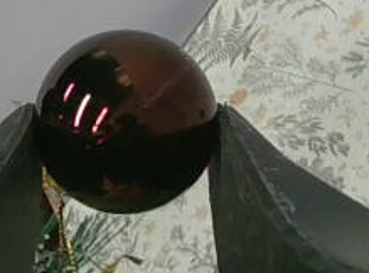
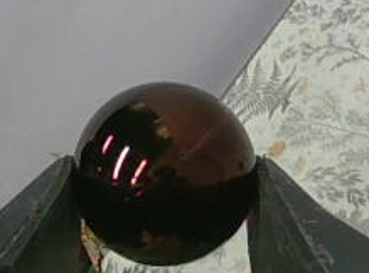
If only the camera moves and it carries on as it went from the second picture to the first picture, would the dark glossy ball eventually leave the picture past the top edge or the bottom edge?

the top edge

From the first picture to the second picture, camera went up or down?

up

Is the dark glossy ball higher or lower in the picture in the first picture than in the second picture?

higher

